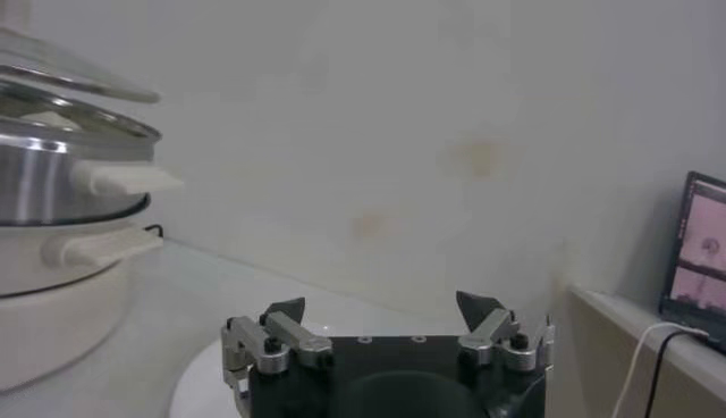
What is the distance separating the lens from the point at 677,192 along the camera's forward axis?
0.675 metres

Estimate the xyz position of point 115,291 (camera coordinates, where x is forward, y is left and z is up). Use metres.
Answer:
(0.373, 0.252, -0.076)

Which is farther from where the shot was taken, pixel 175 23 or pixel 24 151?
pixel 175 23

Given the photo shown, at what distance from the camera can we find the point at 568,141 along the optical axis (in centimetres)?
66.2

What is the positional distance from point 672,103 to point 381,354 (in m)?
0.772

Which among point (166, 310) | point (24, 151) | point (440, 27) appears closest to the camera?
point (24, 151)

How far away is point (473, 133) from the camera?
660mm

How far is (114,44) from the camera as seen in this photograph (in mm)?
643

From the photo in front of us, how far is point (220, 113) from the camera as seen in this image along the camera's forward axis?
659 millimetres

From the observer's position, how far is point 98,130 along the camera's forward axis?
44.2 centimetres

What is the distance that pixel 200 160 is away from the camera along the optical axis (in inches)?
26.40

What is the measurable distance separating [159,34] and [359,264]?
0.533 m

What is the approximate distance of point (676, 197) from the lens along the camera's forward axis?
2.217 feet

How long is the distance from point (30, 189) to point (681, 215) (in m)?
0.862

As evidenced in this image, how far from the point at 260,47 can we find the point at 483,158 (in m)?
0.437

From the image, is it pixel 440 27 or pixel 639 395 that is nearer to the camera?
pixel 639 395

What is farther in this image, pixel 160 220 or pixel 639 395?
pixel 160 220

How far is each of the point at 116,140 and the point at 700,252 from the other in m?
0.849

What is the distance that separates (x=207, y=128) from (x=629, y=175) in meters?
0.763

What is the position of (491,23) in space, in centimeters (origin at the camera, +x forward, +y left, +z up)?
(63.3, -21.5, 32.8)

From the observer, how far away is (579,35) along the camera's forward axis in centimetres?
63.6

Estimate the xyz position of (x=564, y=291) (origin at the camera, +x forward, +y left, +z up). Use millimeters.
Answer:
(702, -375, -142)

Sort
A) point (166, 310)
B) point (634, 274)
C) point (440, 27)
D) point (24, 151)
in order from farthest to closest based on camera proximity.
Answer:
point (634, 274) → point (440, 27) → point (166, 310) → point (24, 151)
